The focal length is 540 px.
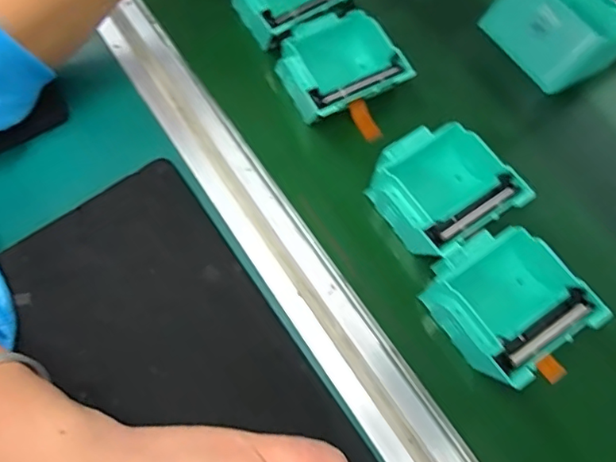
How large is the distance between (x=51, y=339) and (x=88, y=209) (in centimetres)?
8.6

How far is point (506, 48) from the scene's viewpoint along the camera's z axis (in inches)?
15.21

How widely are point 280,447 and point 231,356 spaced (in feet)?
0.314

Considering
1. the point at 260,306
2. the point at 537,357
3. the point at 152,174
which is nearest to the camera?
the point at 537,357

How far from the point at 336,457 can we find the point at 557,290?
17.1 centimetres

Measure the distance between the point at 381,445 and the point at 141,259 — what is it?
184mm

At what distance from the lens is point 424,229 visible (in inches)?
12.54

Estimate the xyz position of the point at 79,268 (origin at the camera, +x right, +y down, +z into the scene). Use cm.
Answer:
(-14.6, 2.4, 34.3)

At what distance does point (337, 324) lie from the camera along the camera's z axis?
334 millimetres

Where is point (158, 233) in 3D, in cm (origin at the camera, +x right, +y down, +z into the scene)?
(-9.7, 0.2, 34.7)

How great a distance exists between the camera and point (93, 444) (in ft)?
0.732

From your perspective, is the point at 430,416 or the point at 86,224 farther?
the point at 86,224

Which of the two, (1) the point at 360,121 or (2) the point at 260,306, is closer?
(2) the point at 260,306

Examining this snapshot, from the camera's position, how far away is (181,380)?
1.047 ft

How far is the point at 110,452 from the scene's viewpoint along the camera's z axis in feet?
0.729

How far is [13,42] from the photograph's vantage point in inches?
12.74

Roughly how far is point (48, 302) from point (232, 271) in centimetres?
11.6

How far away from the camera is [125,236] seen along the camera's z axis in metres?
0.349

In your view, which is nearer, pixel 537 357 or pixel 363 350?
pixel 537 357

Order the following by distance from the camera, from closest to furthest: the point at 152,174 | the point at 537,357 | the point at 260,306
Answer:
the point at 537,357
the point at 260,306
the point at 152,174

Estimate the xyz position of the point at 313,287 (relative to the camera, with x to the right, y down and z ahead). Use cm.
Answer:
(0.3, 3.6, 34.1)

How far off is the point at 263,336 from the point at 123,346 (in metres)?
0.085

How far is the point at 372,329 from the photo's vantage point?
0.336 meters
